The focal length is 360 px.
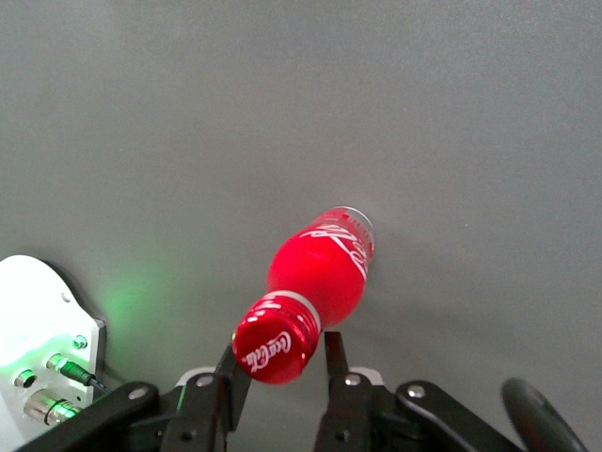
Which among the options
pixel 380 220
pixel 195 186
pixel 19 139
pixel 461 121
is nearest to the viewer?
pixel 461 121

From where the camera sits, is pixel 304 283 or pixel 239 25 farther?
pixel 239 25

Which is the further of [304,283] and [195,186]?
[195,186]

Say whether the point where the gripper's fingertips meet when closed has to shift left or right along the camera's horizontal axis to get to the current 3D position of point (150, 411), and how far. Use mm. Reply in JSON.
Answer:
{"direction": "left", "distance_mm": 34}

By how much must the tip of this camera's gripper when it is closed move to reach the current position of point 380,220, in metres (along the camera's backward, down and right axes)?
(-0.132, -0.058, 0.069)

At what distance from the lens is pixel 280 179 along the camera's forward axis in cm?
30.5

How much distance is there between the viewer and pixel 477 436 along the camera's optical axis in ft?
0.27

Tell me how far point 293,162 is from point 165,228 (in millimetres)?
146

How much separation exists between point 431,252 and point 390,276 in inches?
1.45

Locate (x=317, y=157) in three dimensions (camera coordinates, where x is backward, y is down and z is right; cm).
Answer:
(-29.2, -5.5, 1.0)

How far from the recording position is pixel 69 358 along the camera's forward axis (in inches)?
15.78

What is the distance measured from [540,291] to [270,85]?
259 mm

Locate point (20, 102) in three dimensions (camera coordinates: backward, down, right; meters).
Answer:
(-0.369, -0.128, -0.293)

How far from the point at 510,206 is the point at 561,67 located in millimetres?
95

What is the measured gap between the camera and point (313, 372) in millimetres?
328

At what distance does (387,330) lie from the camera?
0.992 ft

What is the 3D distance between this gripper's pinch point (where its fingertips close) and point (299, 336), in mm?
41

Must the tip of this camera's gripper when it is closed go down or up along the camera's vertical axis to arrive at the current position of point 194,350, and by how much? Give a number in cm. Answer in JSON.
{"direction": "down", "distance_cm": 7.3}

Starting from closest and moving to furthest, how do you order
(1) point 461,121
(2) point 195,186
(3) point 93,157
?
(1) point 461,121 < (2) point 195,186 < (3) point 93,157

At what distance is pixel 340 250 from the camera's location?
0.570ft

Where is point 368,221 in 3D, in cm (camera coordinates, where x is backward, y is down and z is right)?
(-28.8, -0.4, 5.0)

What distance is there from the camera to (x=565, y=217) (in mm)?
250

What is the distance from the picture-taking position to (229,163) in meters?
0.32

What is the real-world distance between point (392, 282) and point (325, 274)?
14.6 centimetres

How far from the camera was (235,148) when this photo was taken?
0.31 metres

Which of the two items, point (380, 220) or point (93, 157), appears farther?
point (93, 157)

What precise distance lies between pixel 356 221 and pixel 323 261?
0.09 meters
